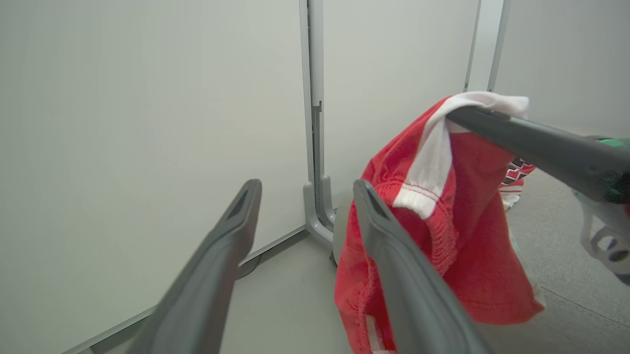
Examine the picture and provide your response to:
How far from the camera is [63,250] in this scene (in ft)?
1.463

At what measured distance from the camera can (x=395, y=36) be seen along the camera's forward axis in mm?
872

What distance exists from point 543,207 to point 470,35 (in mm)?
1185

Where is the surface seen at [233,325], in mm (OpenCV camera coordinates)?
(-210, 401, 606)

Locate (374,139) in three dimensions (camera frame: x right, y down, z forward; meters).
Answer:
(0.240, -0.120, 0.987)

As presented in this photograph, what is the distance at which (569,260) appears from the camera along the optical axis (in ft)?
1.015

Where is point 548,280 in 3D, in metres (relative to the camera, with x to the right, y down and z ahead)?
(0.304, 0.146, 0.301)

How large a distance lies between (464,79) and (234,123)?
131.7 centimetres

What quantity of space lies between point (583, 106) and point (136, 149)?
5.140 feet

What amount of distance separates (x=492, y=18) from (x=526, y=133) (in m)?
1.493

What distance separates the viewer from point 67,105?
39.7cm

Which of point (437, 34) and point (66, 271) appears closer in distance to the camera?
point (66, 271)

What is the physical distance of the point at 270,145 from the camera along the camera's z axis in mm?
685

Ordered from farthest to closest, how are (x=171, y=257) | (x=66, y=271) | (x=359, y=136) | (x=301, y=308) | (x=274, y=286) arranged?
(x=359, y=136), (x=274, y=286), (x=301, y=308), (x=171, y=257), (x=66, y=271)

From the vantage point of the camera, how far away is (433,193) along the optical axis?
0.417 feet

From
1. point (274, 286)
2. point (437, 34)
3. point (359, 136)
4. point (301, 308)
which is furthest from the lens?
point (437, 34)

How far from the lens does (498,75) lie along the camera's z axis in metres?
1.216

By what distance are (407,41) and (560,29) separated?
676 mm

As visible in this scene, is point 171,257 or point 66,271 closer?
point 66,271

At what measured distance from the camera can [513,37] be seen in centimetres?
111.2

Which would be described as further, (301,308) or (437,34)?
(437,34)

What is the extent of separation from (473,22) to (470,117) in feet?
4.861

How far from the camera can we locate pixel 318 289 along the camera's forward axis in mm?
709
